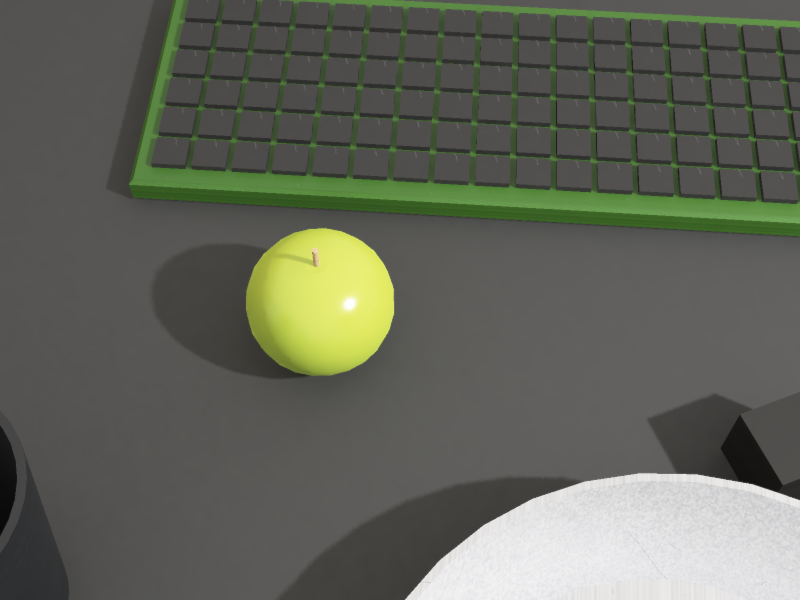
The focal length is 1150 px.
Looking at this photo, would you say the keyboard near <478, 113> is nearer to the camera than pixel <687, 546>? Return a boolean.
Answer: false
What is the direct line distance between pixel <534, 290> and the keyboard near <478, 113>? No need to be exact. Spell it out.
Answer: four inches
Find the distance between pixel <692, 369> and the camera. No need to be exact. Spell it out.
Answer: twenty inches
Depth estimate for pixel <534, 290>, please. No need to be exact. Spell it out.
Answer: twenty-one inches
farther from camera: pixel <783, 399> or pixel <177, 2>?
Answer: pixel <177, 2>
please estimate depth for pixel <87, 56>
No need to be exact. Spell it out.
Answer: twenty-four inches
